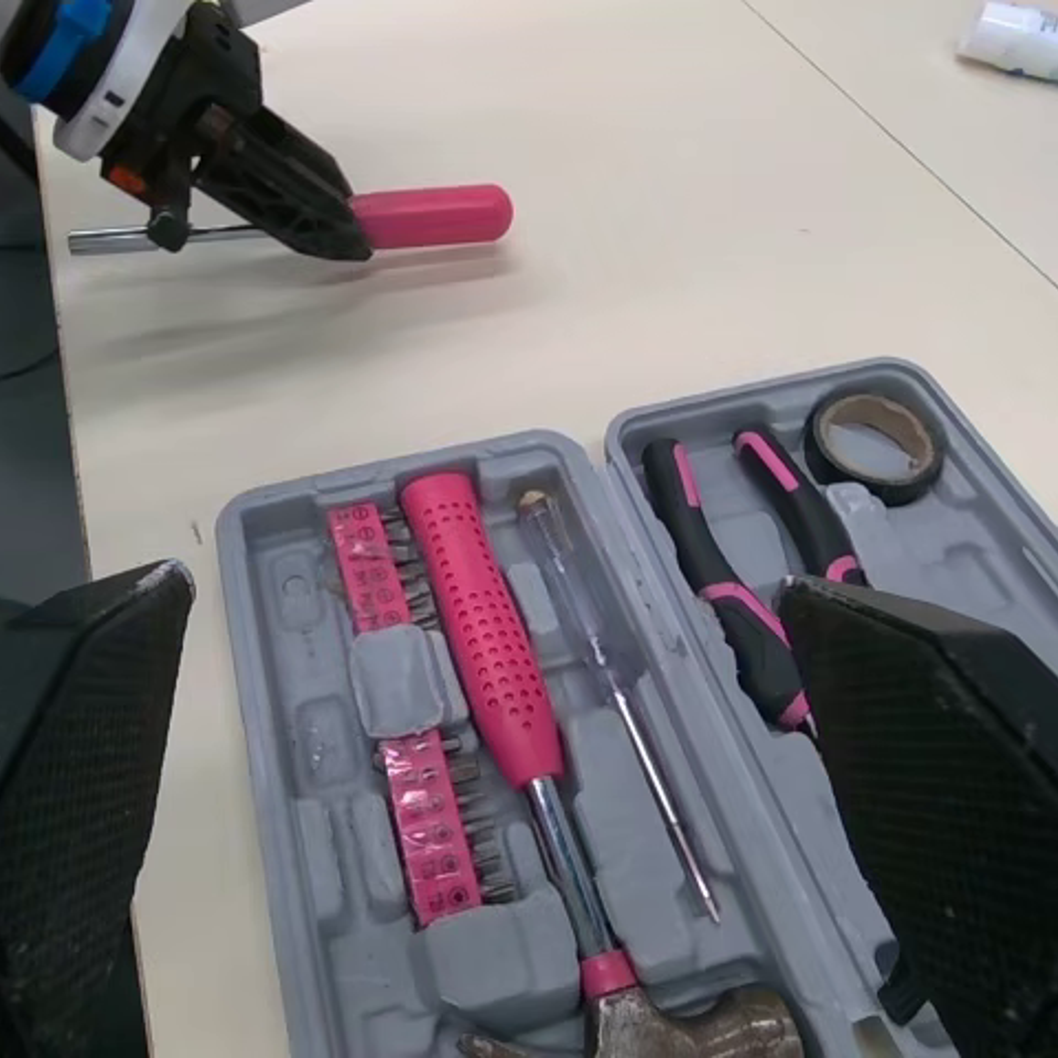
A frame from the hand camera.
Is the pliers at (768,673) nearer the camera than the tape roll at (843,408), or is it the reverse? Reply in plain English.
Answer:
It's the pliers.
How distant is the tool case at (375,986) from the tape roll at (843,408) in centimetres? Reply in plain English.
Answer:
About 23.2 cm apart.
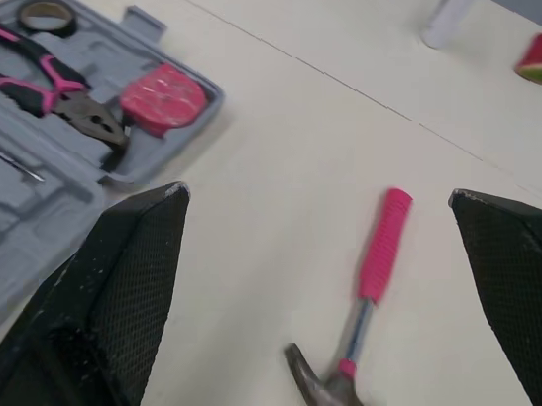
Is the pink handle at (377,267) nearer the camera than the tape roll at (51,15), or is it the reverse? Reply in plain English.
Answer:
It's the pink handle.
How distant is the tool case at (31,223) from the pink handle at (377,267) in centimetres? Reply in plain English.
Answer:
About 22.2 cm apart.
